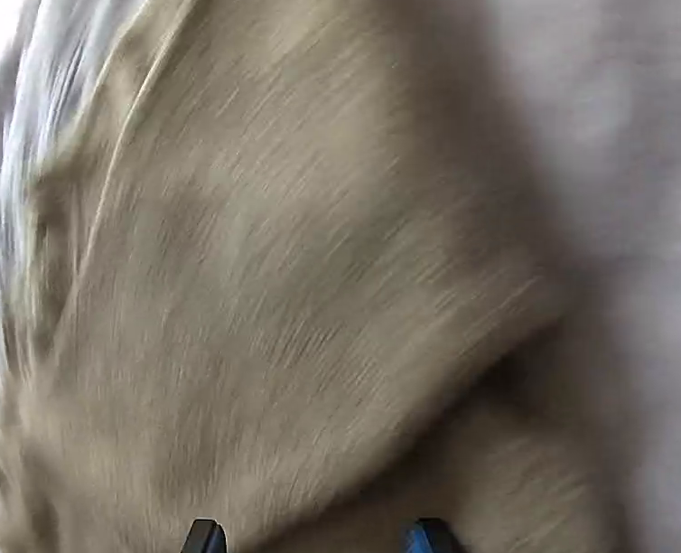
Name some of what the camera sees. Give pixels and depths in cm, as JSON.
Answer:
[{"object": "sweater", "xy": [292, 285], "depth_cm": 12.0}]

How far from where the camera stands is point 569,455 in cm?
8.2

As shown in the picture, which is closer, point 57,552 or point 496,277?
point 496,277

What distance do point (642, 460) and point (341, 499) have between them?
0.207 ft

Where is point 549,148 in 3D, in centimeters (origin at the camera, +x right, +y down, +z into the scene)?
(3.4, -2.2, 8.5)

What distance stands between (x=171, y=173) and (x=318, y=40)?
0.06 metres

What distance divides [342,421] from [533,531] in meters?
0.04

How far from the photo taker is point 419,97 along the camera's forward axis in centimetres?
10.2

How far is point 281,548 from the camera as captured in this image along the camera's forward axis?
123mm

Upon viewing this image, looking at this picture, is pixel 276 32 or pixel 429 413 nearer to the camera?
pixel 429 413

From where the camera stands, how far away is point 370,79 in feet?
0.36

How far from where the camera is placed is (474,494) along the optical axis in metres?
0.09

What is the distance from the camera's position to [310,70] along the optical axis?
4.73 inches

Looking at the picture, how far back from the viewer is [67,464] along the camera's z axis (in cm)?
20.5

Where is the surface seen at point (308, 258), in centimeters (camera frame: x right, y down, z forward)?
(-0.7, -0.4, 11.7)

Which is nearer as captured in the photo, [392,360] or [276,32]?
[392,360]

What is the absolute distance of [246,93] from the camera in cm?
13.3

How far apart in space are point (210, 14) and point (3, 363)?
0.29 meters
